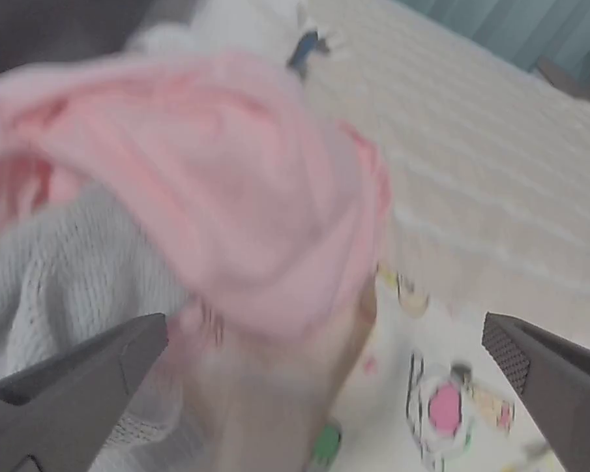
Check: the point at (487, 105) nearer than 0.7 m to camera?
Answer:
Yep.
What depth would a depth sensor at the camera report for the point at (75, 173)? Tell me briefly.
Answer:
Close to 0.10 m.
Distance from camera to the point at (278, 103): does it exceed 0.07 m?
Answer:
Yep.
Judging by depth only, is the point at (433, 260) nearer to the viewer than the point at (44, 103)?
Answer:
Nope.
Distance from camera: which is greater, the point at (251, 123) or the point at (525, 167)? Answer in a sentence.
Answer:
I think the point at (525, 167).
